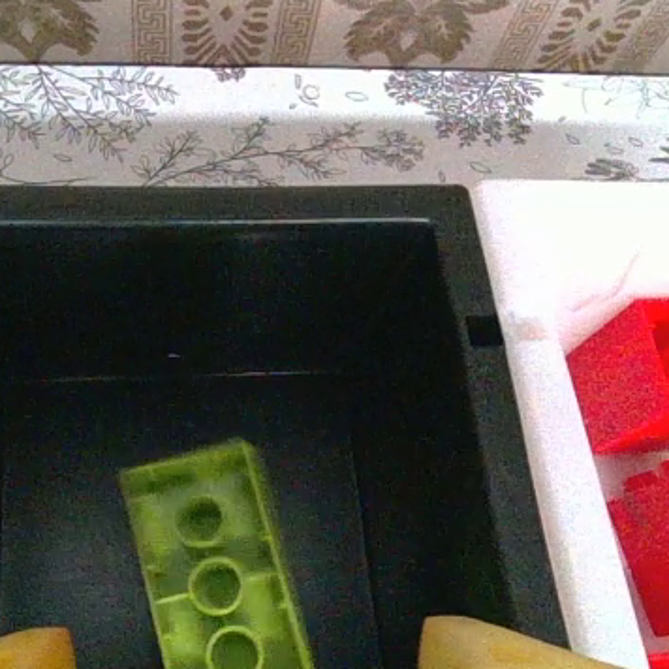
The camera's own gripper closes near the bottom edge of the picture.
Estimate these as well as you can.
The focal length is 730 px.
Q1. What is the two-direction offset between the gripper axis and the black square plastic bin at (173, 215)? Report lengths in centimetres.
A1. That's 1.4 cm left and 4.0 cm up.

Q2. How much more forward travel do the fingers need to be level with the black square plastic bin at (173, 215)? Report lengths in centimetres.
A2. I'd say 7.7 cm.

